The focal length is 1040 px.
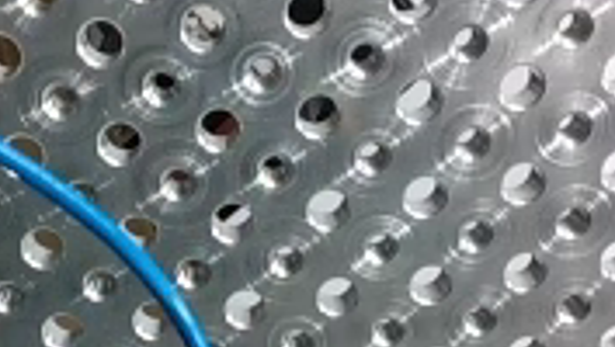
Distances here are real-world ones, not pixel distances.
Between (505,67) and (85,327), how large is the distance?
10.2 cm

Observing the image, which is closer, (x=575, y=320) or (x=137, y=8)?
(x=137, y=8)

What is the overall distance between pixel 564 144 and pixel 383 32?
0.04m

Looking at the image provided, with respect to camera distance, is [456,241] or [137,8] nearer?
[137,8]

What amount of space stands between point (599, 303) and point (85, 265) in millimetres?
111

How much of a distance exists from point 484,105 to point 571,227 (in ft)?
0.11

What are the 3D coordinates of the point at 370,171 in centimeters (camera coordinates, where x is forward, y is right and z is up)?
(21.6, 1.3, 0.0)

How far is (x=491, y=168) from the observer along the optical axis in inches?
8.57

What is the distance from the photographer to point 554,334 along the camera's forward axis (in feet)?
0.76

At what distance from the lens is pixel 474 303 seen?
0.743 ft

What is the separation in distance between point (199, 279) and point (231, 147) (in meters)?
0.03

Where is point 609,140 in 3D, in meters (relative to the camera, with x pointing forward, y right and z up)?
(0.218, 0.061, 0.006)

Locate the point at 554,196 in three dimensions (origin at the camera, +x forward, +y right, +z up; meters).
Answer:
(0.221, 0.051, -0.005)

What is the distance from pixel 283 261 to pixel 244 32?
0.161 ft

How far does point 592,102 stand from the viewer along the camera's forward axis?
215mm

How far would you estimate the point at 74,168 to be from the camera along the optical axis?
0.21 meters

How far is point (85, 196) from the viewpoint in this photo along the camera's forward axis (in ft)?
0.70

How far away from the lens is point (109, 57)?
20.4cm

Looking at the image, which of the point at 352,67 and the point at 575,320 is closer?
the point at 352,67

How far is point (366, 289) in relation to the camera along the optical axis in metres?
0.22

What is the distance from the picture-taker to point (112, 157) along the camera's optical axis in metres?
0.21
